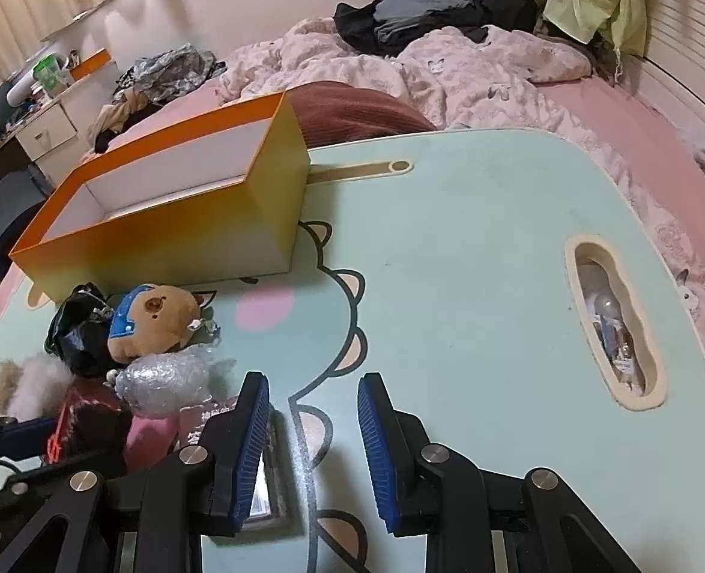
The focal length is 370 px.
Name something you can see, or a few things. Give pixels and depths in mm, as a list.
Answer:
- mint cartoon table (463, 261): 194 mm

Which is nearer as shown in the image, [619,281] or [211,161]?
[619,281]

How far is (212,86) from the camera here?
1.13m

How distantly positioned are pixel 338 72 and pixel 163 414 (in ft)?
1.98

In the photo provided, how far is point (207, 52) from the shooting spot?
118.4 centimetres

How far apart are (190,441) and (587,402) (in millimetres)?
168

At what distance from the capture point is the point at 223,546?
11.8 centimetres

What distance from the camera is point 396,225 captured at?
8.78 inches

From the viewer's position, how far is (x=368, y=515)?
121mm

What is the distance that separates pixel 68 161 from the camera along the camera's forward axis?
45.39 inches

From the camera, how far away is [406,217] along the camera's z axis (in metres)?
0.23

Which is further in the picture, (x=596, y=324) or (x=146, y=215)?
(x=146, y=215)

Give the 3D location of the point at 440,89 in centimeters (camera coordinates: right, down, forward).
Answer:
(17.5, -37.0, 61.7)

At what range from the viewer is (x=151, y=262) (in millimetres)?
203

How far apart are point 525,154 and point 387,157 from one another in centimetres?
10.8

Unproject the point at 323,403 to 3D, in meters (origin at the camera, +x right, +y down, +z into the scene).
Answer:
(-0.012, 0.051, 0.157)

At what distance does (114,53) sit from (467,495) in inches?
73.08
